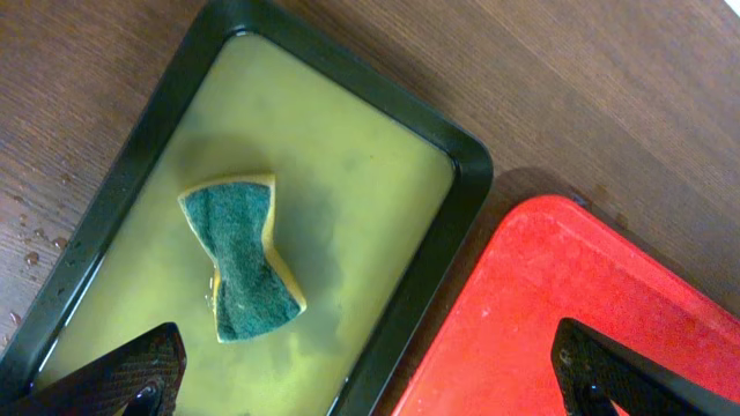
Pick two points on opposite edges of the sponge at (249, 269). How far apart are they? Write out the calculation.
Real span ≈ 9.1 cm
Endpoints: (223, 179), (267, 332)
Span in the image = √((267 - 223)² + (332 - 179)²) = 159 px
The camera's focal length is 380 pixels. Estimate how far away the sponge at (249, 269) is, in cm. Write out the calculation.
Depth = focal length · real span / span in the image = 380 · 9.1 / 159 = 21.7 cm
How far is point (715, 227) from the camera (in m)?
0.344
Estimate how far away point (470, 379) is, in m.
0.289
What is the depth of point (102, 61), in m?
0.213
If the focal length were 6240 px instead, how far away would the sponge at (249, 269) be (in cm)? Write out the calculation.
Depth = focal length · real span / span in the image = 6240 · 9.1 / 159 = 357.1 cm
